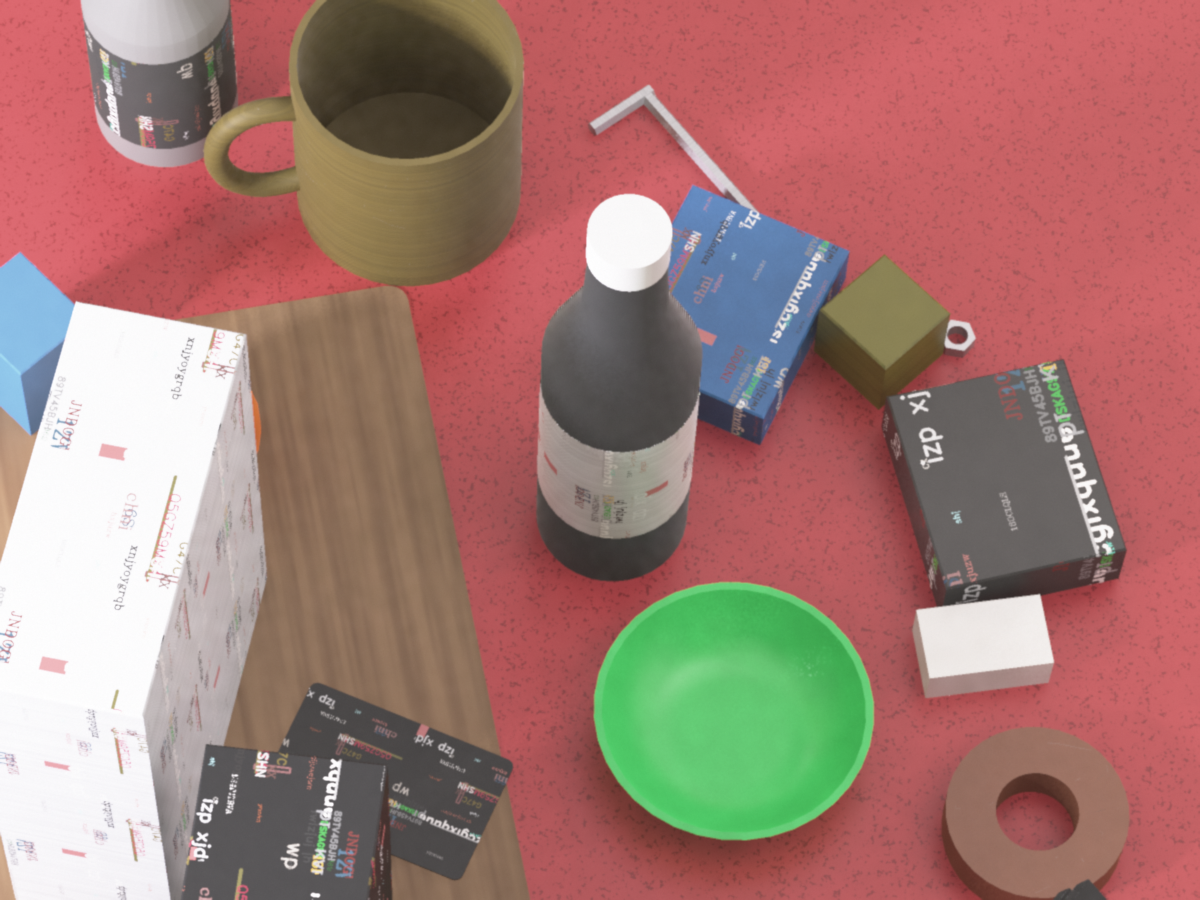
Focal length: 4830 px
1. depth from camera for the box at (x=1003, y=486)
(in cm)
The camera is 190 cm from the box at (x=1003, y=486).
2. How far is the nut at (x=963, y=331) from me, looking through this camera, in cm?
It's 195 cm away.
3. Depth reading at the bowl at (x=733, y=711), in cm?
188 cm.
4. Pixel (x=137, y=451): less than 400 cm from camera? (Y/N)
Y
5. Check the photo: how much farther is pixel (x=891, y=168) than pixel (x=165, y=781), in cm?
26 cm farther.
6. How far away does pixel (x=266, y=400) sit from the point where this was shot, in cm?
That's 194 cm.
7. Estimate the real-world distance between the bowl at (x=733, y=711) and the box at (x=1003, y=486). (in cm)
Somewhere around 14 cm.
